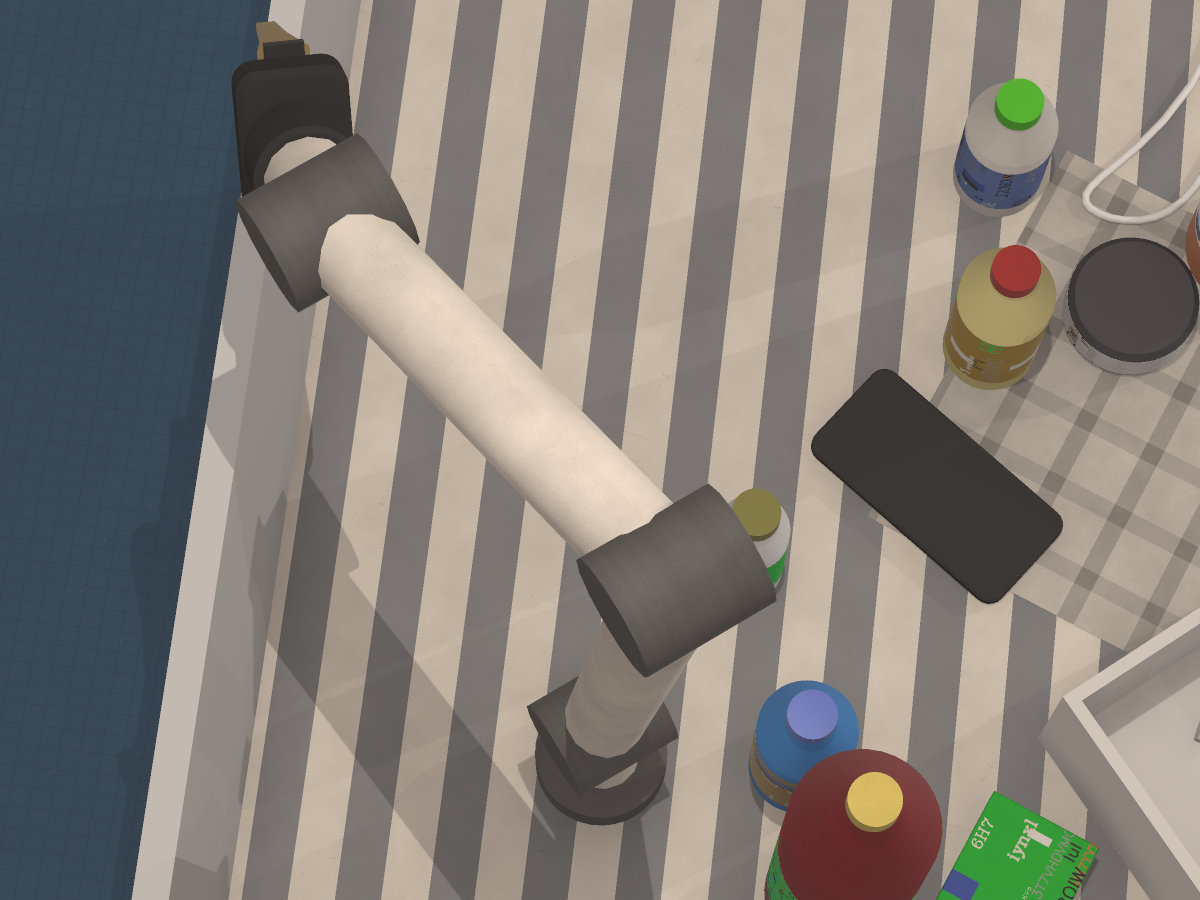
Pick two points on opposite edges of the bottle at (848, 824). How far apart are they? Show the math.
Real size: about 8.9 cm
Edges: (782, 824), (941, 824)
Size in the image = 941 - 782 = 159 px
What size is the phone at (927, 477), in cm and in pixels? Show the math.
Real size: about 15.8 cm
Edges: (844, 404), (1029, 566)
Size in the image = sqrt((1029 - 844)^2 + (566 - 404)^2) = 246 px
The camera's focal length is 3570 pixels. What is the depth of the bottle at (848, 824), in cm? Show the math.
Depth = focal length * real size / size in the image = 3570 * 8.9 / 159 = 199.8 cm
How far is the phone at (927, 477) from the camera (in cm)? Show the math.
Depth = focal length * real size / size in the image = 3570 * 15.8 / 246 = 229.3 cm
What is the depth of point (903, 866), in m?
1.975
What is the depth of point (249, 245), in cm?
204.8
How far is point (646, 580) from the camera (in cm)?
158.3
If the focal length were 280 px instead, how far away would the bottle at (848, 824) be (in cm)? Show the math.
Depth = focal length * real size / size in the image = 280 * 8.9 / 159 = 15.7 cm
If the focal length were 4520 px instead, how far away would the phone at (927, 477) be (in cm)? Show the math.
Depth = focal length * real size / size in the image = 4520 * 15.8 / 246 = 290.3 cm
